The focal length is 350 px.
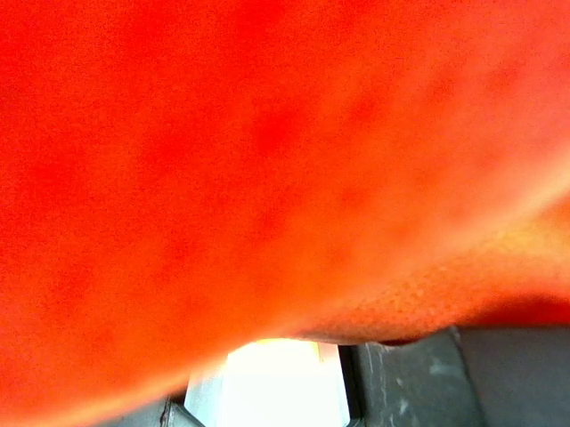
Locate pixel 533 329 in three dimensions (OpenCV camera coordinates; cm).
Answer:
(2.3, 1.1, 3.3)

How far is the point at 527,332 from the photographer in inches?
1.29

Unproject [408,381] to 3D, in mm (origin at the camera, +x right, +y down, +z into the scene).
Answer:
(13, 18, 38)

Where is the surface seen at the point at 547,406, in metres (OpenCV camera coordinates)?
(0.022, 0.016, 0.029)

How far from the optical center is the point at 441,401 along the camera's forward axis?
0.031m

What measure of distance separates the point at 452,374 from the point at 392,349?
11 mm

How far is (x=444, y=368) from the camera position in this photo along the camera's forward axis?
31mm

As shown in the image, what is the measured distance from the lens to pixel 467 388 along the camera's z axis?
0.097 ft

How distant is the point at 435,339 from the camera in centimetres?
3.3

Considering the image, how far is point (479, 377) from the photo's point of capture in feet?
0.099

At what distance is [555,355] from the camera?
1.24 inches

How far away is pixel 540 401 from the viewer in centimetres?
2.9

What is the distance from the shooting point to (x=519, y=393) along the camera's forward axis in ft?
0.097
